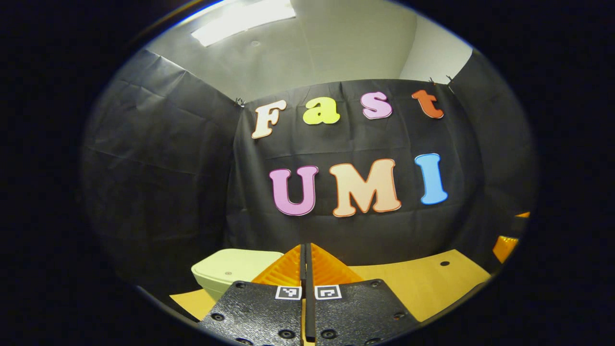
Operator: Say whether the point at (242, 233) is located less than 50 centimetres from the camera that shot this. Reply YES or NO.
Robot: NO.
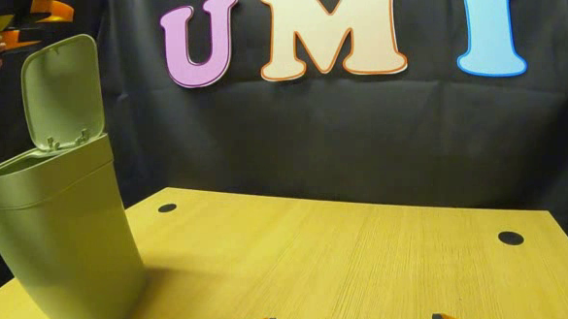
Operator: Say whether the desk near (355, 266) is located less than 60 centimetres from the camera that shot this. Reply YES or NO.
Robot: YES.
